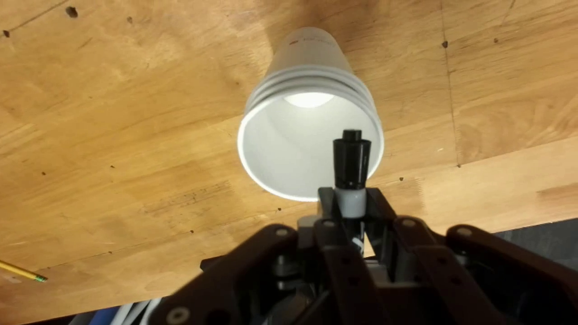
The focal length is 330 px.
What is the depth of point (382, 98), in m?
0.332
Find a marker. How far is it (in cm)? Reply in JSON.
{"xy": [351, 176], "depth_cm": 15.2}
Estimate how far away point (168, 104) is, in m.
0.343
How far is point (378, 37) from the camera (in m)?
0.292
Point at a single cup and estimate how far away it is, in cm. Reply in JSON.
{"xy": [293, 154], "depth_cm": 25.6}
